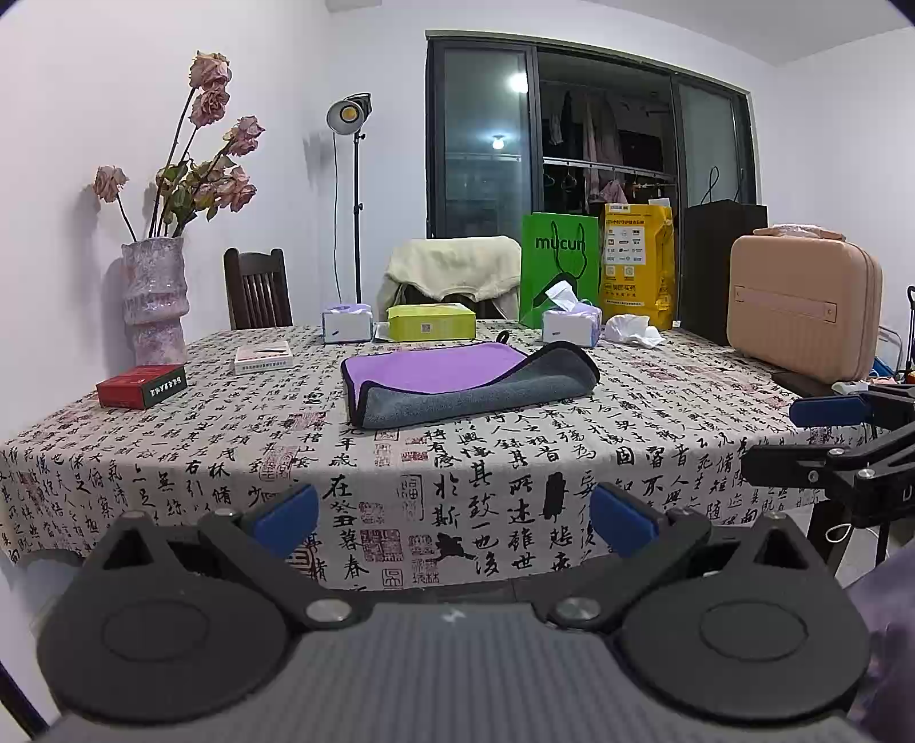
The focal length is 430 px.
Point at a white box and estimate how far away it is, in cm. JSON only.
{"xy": [347, 323], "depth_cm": 82.0}
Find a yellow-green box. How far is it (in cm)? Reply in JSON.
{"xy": [411, 320], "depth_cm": 82.4}
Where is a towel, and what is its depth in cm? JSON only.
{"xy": [481, 269], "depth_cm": 177.3}
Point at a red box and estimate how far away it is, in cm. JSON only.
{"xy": [138, 388], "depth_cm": 44.3}
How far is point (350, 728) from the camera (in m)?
0.036
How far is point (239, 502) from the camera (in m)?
0.331
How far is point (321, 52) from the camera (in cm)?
173.8
